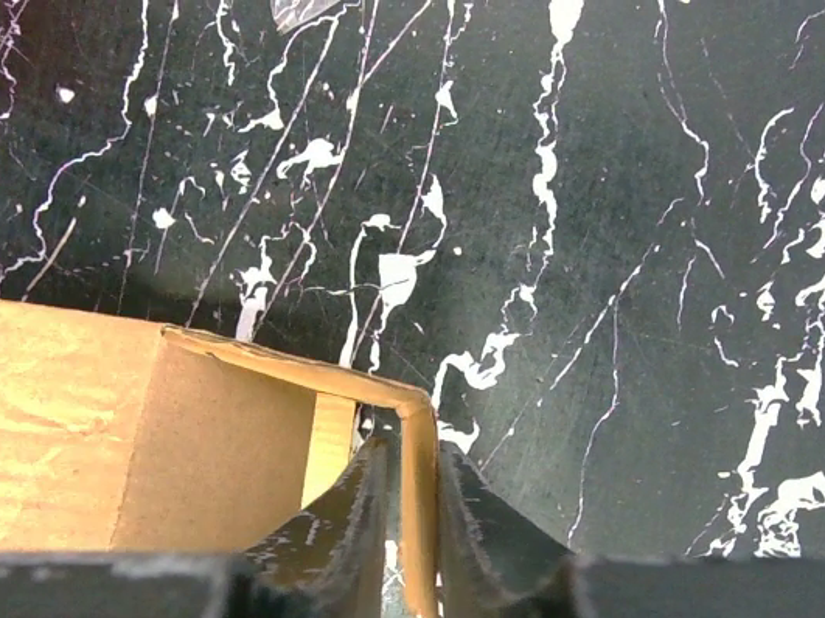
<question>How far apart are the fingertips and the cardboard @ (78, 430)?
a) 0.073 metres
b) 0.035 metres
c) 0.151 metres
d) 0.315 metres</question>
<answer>a</answer>
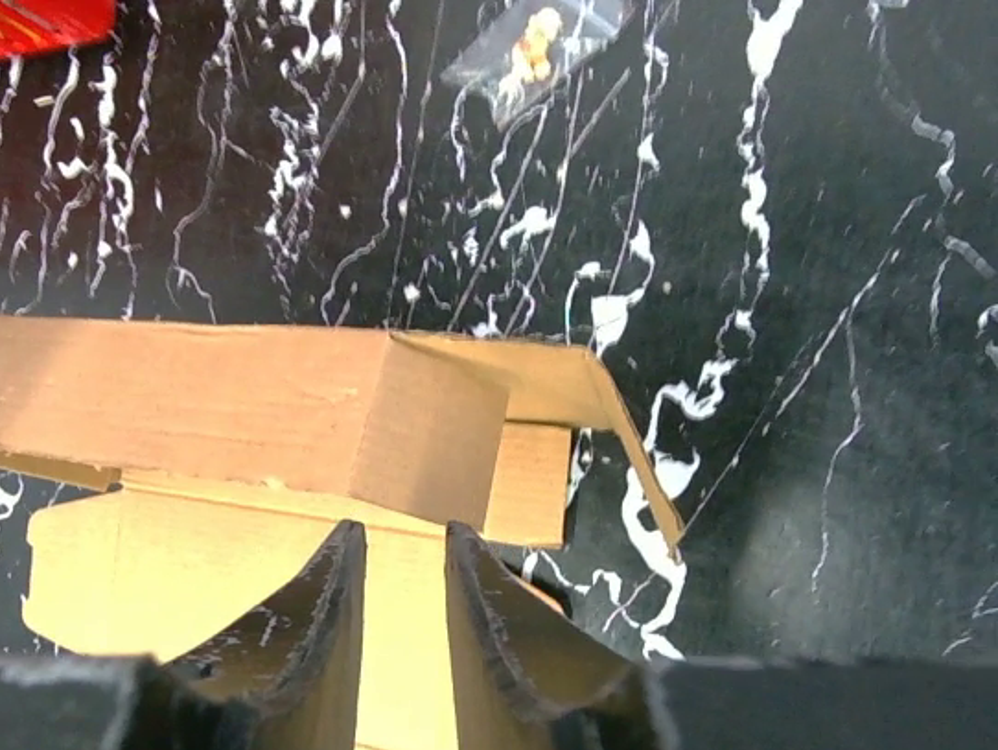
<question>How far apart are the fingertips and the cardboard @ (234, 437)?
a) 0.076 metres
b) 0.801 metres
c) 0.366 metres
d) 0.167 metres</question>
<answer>a</answer>
